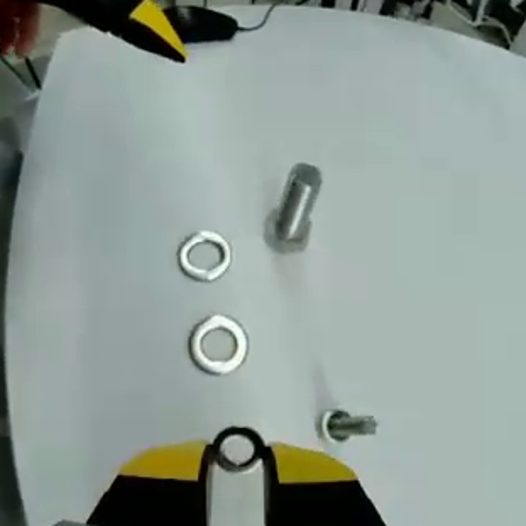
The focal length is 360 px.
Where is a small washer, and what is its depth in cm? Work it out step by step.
Position in the image: (205, 274)
Edge pixels: (181, 268), (227, 245)
Apparent size = sqrt((227 - 181)^2 + (268 - 245)^2) = 51 px
Actual size: about 3.5 cm
Depth = focal length * actual size / apparent size = 360 * 3.5 / 51 = 24.7 cm
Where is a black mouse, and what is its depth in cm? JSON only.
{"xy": [198, 24], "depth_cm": 33.1}
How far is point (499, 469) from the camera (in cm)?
18.5
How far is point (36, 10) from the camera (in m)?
0.164
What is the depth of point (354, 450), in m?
0.196
